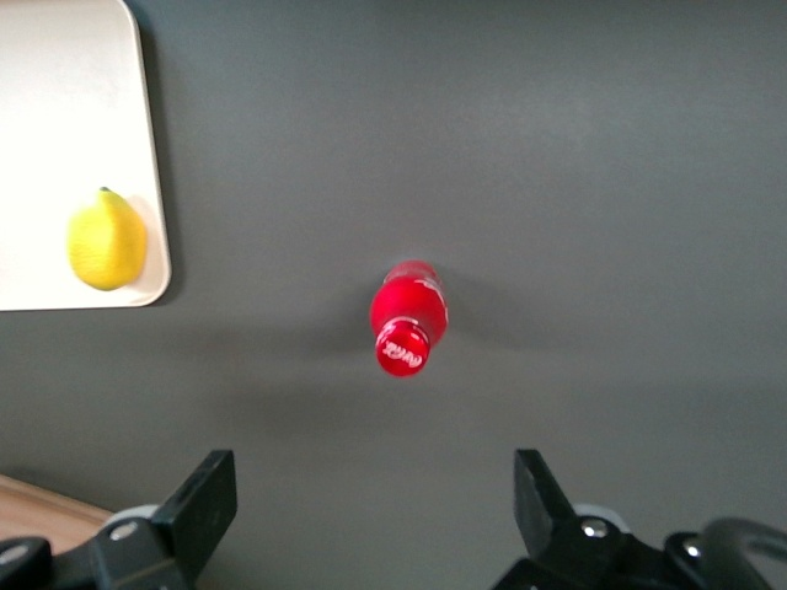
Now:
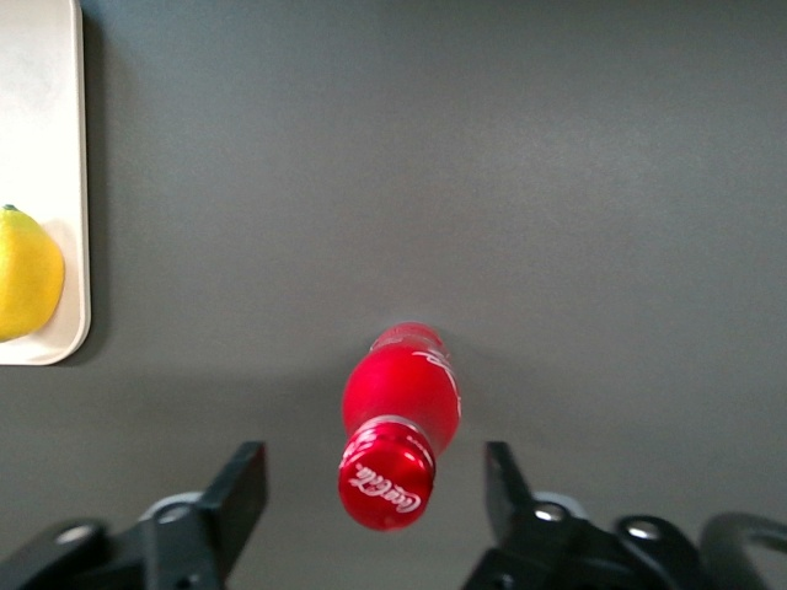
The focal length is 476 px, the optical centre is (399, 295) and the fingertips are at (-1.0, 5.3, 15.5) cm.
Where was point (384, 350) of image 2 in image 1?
[394, 281]
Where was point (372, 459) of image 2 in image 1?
[394, 338]
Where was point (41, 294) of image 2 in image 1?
[134, 253]
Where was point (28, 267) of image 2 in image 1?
[126, 234]
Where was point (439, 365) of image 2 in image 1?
[432, 289]
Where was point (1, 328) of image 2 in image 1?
[114, 280]
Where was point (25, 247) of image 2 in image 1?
[122, 219]
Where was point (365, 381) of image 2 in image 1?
[385, 301]
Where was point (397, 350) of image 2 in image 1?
[403, 280]
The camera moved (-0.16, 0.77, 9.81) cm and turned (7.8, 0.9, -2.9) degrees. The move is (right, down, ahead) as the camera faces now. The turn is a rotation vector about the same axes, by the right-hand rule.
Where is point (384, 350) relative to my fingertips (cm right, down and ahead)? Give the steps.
Match in image 1: (394, 281)
Lens distortion: small
With the camera's turn undone = (394, 281) rotated by (-7.8, -0.9, 2.9) degrees = (386, 346)
Disparity in y = 346 - 350 = -4 px, too small to triangulate
Depth by eye ≈ 20.2 cm
Right of the camera = (x - centre x) * depth / focal length = (384 - 399) * 20.2 / 476 = -0.6 cm
Down from the camera = (y - centre y) * depth / focal length = (350 - 295) * 20.2 / 476 = 2.3 cm
Offset = (right, down, depth) - fingertips = (-0.6, 2.3, 20.2) - (-1.0, 5.3, 15.5) = (0.4, -3.0, 4.7) cm
Is that point where the fingertips would close? no
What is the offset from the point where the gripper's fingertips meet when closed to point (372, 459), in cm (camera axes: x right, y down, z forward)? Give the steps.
Match in image 1: (394, 338)
Lens distortion: small
With the camera's turn undone = (394, 338) rotated by (-7.8, -0.9, 2.9) degrees = (382, 404)
Disparity in y = 404 - 459 = -55 px
Pixels from centre = 404 - 295 = 109 px
Depth = (focal length * move down - pixels from centre * move ahead) / disparity = (476 * 0.77 - 109 * 9.81) / (-55) = (366.52 - 1069.29) / (-55) = -702.77 / (-55) = 12.8 cm
Right of the camera = (x - centre x) * depth / focal length = (372 - 399) * 12.8 / 476 = -0.7 cm
Down from the camera = (y - centre y) * depth / focal length = (459 - 295) * 12.8 / 476 = 4.4 cm
Offset = (right, down, depth) - fingertips = (-0.7, 4.4, 12.8) - (-1.0, 5.3, 15.5) = (0.3, -0.9, -2.7) cm
Is that point where the fingertips would close? maybe
